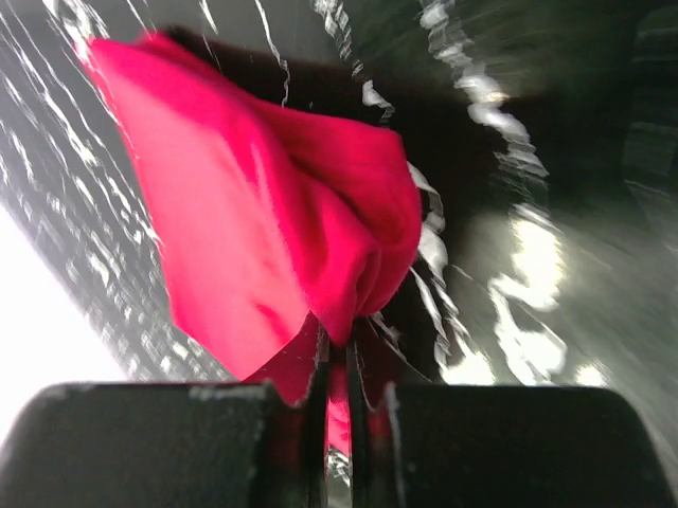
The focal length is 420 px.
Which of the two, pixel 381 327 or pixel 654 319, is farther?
pixel 381 327

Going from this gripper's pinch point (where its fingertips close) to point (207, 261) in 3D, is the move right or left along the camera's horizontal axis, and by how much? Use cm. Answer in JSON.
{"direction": "left", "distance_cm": 7.5}

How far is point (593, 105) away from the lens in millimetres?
113

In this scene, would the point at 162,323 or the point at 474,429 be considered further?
the point at 162,323

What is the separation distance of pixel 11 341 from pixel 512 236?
0.766 m

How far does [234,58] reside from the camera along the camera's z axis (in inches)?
7.30

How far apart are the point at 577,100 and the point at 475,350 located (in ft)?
0.371

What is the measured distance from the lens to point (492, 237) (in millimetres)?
154

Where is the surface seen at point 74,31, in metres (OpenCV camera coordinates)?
(-0.167, -0.141, 0.254)

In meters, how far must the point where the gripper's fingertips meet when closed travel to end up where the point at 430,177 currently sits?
0.061

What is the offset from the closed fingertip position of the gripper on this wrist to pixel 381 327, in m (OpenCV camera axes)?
(0.022, 0.017, 0.070)

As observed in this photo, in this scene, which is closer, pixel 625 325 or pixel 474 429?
pixel 474 429

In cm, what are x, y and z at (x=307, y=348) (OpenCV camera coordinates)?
(-0.9, 2.2, 10.1)

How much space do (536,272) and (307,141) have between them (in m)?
0.096

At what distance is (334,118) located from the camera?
155mm

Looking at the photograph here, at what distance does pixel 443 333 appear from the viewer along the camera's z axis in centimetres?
19.4

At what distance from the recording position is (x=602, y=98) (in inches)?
4.39

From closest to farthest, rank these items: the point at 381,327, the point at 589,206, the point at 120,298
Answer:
the point at 589,206, the point at 381,327, the point at 120,298

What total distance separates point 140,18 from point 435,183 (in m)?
0.177

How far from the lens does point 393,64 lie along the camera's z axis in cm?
14.2

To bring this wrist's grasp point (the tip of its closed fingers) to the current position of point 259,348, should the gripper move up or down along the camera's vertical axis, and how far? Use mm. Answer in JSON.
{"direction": "down", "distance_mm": 33}

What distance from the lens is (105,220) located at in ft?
1.278

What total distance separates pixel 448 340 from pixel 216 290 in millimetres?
136

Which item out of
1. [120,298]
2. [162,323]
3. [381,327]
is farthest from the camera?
[120,298]

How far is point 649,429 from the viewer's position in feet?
0.104

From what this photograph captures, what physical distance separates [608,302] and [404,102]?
0.098m

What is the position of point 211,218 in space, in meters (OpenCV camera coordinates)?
(-0.066, -0.020, 0.206)
